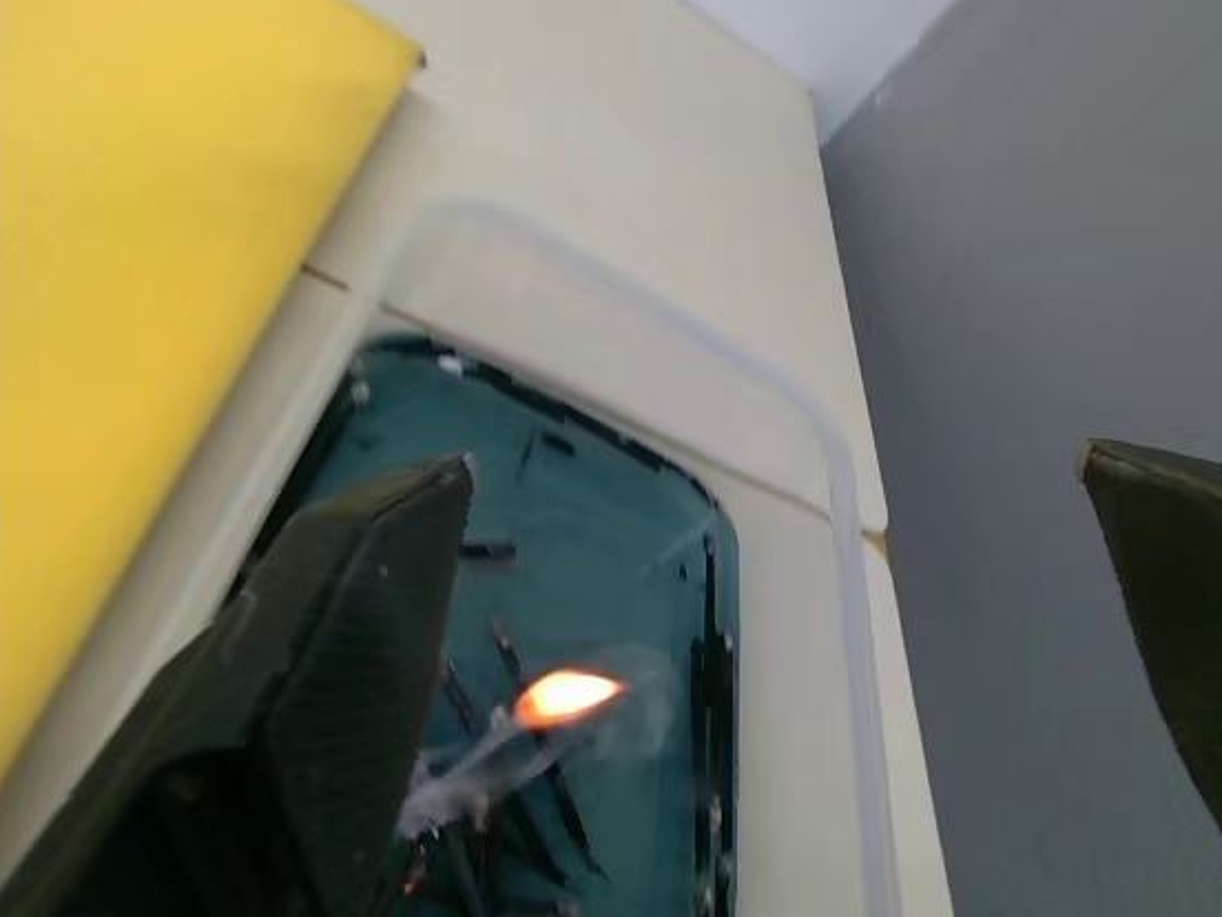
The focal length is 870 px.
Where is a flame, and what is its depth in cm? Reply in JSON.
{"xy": [561, 696], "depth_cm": 24.7}
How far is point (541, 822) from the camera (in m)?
0.223
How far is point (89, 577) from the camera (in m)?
0.179
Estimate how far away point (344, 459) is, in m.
0.238
